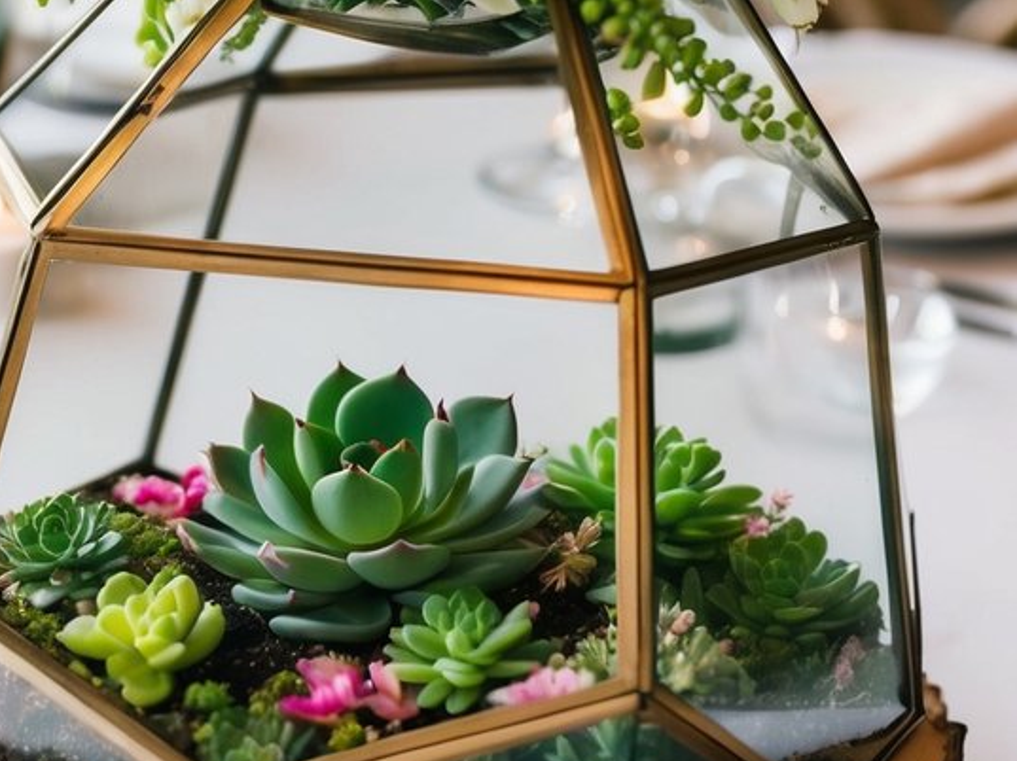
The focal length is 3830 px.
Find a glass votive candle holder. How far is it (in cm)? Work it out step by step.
Position in the image: (841, 336)
Opposite edges: (752, 328), (953, 339)
Size in the image = √((953 - 752)² + (339 - 328)²) = 201 px
Actual size ≈ 6.6 cm
Depth = focal length · actual size / size in the image = 3830 · 6.6 / 201 = 125.8 cm
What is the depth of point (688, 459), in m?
1.069
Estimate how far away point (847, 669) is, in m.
1.053
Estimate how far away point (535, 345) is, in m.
1.136
